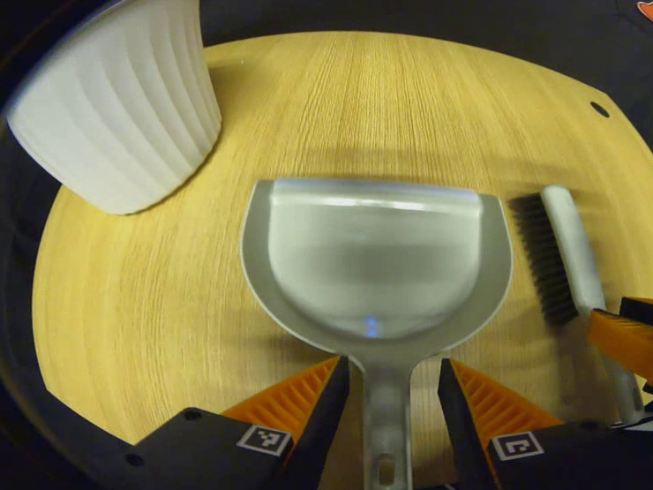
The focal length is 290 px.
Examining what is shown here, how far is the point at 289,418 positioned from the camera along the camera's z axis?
9.4 centimetres

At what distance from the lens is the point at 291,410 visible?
10.1 cm

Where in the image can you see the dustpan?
(377, 258)

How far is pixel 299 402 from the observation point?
106 mm

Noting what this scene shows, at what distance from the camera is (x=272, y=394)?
0.371 feet

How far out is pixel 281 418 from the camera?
3.74 inches

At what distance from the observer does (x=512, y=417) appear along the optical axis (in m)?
0.07

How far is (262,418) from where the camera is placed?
95 millimetres

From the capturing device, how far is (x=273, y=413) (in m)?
0.10
